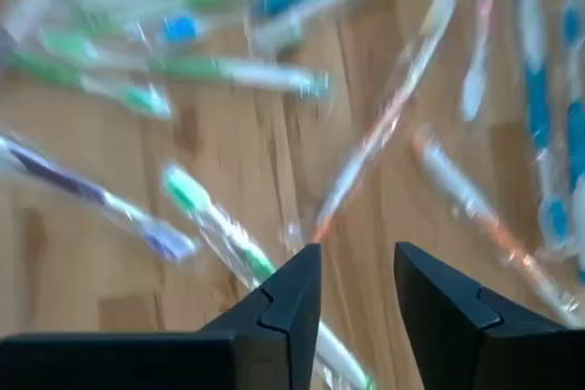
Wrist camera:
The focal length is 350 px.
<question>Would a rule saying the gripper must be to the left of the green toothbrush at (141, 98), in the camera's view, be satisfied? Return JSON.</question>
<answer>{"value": "no"}</answer>
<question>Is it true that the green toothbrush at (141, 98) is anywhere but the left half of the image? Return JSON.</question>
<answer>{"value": "no"}</answer>
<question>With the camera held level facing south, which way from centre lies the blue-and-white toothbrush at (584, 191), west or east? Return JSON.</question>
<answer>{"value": "west"}</answer>
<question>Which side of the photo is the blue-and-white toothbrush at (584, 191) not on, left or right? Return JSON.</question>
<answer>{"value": "left"}</answer>
